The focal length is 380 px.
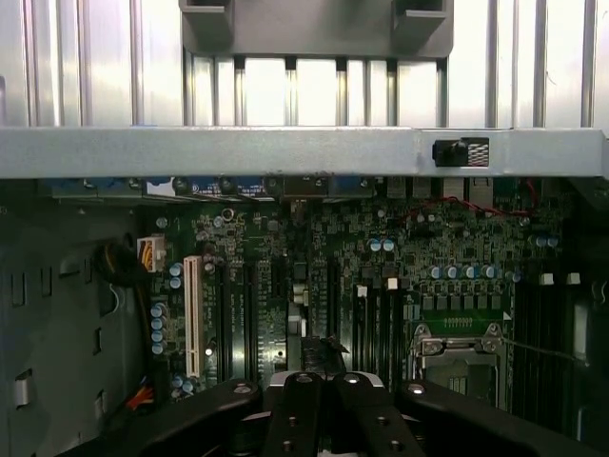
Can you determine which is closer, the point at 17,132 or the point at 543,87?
the point at 17,132

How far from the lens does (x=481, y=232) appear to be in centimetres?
28.1

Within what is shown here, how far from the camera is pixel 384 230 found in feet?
0.92

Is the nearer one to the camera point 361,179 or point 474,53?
point 361,179

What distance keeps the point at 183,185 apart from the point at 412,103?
8.19 inches

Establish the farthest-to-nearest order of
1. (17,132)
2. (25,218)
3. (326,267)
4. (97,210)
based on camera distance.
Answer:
(326,267)
(97,210)
(25,218)
(17,132)

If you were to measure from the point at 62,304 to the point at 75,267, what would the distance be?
21 millimetres

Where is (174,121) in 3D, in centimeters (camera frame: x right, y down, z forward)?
(-10.0, -8.7, 29.0)

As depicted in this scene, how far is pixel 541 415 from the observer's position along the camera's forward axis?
11.29 inches

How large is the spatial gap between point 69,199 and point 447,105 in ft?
0.89

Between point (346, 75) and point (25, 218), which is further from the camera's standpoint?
point (346, 75)

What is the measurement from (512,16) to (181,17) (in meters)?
0.26

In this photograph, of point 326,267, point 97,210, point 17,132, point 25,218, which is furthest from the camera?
point 326,267

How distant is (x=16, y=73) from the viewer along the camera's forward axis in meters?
0.28

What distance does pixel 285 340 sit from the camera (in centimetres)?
28.1

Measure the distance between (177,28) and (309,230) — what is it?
18.7 centimetres

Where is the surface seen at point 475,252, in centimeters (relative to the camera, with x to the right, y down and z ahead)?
(12.9, 1.5, 28.2)

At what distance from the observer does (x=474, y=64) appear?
0.30 meters

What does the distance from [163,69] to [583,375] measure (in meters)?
0.40

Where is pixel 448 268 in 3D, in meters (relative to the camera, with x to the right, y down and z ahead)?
(0.109, 0.026, 0.281)

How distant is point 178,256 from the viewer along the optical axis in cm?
27.6

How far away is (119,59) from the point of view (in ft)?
0.94

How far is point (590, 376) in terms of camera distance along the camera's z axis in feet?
0.90
